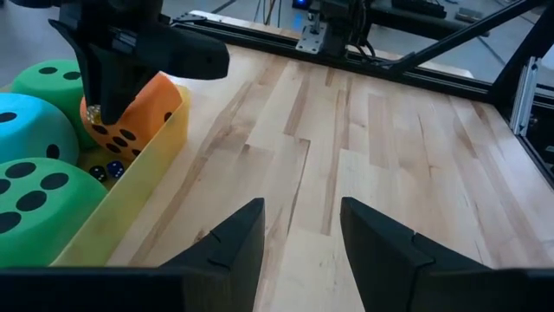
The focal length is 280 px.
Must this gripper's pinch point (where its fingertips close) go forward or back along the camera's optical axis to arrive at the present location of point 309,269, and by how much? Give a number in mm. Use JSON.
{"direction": "forward", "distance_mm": 159}

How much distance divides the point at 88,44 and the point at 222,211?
7.54 inches

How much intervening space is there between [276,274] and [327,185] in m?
0.134

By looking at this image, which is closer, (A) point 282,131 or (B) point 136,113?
(B) point 136,113

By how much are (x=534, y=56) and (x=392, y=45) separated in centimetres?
44.0

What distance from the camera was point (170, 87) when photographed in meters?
0.316

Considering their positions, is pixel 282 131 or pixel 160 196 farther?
pixel 282 131

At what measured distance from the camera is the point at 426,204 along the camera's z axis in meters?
0.350

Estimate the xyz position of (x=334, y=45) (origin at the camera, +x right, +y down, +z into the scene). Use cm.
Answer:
(12.0, -24.8, 61.3)

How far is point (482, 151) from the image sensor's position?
0.457 meters

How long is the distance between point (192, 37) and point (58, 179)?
144mm

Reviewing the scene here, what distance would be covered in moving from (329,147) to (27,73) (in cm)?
37.0

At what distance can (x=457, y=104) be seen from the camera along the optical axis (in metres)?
0.573

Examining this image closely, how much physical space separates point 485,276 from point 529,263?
14.62 inches

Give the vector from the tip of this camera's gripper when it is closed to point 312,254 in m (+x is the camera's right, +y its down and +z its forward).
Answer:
(0.022, 0.077, 0.170)

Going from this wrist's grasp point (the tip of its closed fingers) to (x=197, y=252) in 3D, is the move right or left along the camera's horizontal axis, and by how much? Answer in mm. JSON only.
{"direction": "left", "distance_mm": 29}

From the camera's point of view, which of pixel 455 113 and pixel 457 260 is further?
pixel 455 113

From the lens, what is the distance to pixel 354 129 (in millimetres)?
453

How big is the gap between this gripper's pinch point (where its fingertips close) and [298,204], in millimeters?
218

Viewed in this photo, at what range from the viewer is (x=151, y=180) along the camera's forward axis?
30.0cm

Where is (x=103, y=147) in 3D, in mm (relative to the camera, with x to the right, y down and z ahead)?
(-218, -13, 344)

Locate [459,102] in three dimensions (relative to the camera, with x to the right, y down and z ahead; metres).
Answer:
(0.376, -0.117, 0.582)

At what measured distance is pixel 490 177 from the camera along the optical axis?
0.409 metres

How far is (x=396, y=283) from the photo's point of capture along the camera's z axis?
67 mm

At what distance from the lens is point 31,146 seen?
0.245 metres

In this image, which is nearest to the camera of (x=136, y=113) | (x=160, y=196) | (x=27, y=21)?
(x=136, y=113)

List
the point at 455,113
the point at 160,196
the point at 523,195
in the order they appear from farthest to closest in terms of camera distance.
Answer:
the point at 455,113 > the point at 523,195 > the point at 160,196
